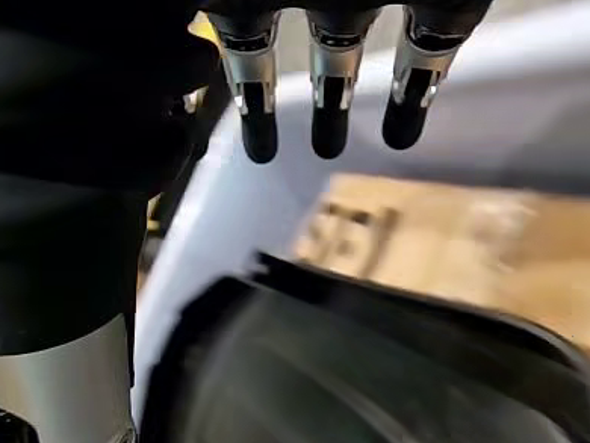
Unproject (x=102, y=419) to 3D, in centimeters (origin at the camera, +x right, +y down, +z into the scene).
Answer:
(-3.2, 3.3, 7.9)

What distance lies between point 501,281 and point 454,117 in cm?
7.1

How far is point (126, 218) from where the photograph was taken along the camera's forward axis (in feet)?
0.204

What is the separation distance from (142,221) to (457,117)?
0.163m

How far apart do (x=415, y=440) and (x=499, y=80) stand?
12.9 cm

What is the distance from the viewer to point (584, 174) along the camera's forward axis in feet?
0.621

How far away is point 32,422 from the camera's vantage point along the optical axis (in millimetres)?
73

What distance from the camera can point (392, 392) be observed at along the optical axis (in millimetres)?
168

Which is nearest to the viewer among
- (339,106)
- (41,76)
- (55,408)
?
(41,76)

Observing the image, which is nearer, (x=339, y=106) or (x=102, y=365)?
(x=102, y=365)

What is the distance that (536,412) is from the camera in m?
0.141

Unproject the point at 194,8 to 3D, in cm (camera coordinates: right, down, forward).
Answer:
(-1.1, -2.4, 5.4)

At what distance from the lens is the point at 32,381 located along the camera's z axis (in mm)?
68

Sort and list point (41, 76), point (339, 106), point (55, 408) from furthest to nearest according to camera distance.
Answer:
point (339, 106), point (55, 408), point (41, 76)

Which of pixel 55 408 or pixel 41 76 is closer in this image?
pixel 41 76

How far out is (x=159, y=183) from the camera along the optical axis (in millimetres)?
63

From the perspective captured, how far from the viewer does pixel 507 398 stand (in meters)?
0.147

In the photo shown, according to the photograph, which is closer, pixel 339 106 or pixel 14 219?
pixel 14 219

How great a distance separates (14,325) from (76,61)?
3.6 centimetres

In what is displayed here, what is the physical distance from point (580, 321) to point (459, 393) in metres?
0.045

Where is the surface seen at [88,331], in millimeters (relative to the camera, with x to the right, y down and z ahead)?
(-29, 16, 68)

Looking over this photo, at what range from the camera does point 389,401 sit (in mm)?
167

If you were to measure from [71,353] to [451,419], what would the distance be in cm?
12.7
